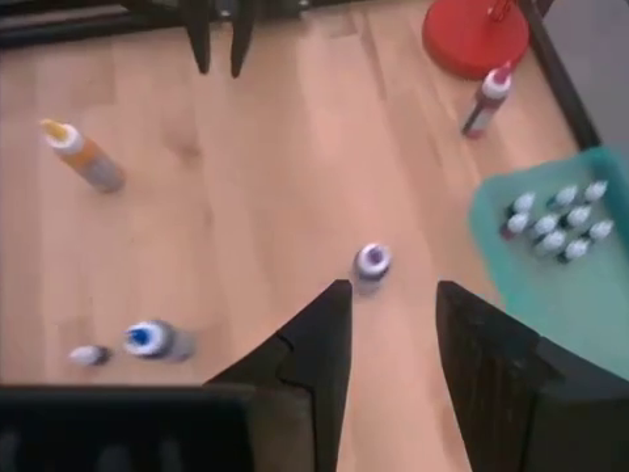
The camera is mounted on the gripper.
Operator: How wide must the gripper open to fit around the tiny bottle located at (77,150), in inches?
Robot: 1.4 in
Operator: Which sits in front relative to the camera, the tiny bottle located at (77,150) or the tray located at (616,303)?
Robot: the tiny bottle
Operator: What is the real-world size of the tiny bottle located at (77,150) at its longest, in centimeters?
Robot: 10.5 cm
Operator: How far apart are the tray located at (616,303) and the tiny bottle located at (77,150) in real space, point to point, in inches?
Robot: 23.9 in
